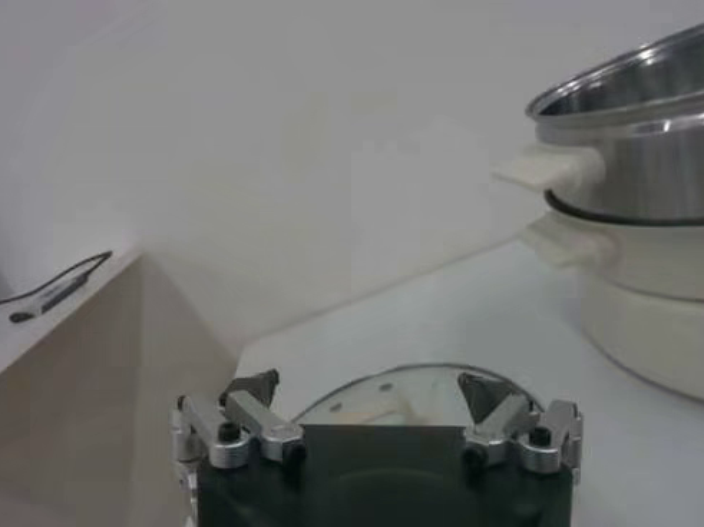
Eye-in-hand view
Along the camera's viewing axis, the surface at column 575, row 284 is 0.527 metres out.
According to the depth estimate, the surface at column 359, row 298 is 0.719 metres from the camera.
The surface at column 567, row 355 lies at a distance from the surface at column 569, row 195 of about 0.164 metres.
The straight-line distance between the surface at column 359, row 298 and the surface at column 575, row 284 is 0.309 metres.
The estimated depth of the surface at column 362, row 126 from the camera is 0.640 metres.
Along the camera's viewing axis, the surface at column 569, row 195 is 0.348 metres out.
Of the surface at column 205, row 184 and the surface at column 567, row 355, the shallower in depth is the surface at column 567, row 355.
